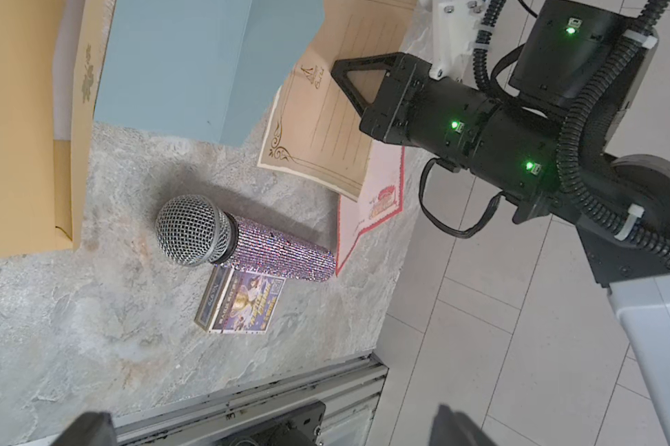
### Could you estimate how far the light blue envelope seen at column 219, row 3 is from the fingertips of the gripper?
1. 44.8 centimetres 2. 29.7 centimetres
2.

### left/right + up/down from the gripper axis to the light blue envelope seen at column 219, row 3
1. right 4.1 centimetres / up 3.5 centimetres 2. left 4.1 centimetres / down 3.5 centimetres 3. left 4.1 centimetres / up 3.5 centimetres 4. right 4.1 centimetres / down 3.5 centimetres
3.

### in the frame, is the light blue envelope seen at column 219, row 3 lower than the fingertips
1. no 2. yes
1.

